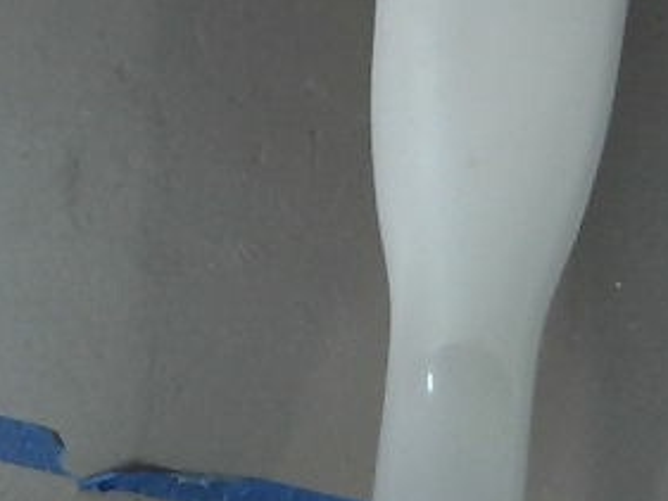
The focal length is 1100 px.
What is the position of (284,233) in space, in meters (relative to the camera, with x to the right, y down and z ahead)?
(-0.010, -0.003, 0.226)

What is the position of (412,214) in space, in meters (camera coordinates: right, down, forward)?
(0.012, -0.006, 0.170)

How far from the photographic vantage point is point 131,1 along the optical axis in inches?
8.66

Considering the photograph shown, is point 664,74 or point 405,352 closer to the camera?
point 405,352

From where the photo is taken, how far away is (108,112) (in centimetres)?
22.5

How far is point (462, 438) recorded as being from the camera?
167 mm

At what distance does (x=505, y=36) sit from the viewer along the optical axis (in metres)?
0.162

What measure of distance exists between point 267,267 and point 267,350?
0.69 inches

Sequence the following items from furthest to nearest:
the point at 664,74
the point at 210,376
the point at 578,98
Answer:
the point at 210,376
the point at 664,74
the point at 578,98

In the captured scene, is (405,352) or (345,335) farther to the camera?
(345,335)

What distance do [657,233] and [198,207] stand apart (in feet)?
0.304

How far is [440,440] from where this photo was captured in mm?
168

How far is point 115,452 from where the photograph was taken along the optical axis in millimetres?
238

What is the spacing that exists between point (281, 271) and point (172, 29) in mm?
54

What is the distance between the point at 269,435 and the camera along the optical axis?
0.234 meters

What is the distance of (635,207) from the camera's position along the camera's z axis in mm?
218

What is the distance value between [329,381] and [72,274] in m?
0.058

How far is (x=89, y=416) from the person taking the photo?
0.777ft

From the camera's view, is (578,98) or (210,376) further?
(210,376)

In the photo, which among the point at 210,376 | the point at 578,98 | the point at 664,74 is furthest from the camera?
the point at 210,376

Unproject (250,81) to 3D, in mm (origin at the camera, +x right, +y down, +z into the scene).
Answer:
(-17, -34, 221)

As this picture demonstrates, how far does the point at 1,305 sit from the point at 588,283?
0.399 feet

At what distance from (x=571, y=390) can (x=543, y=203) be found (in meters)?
0.073
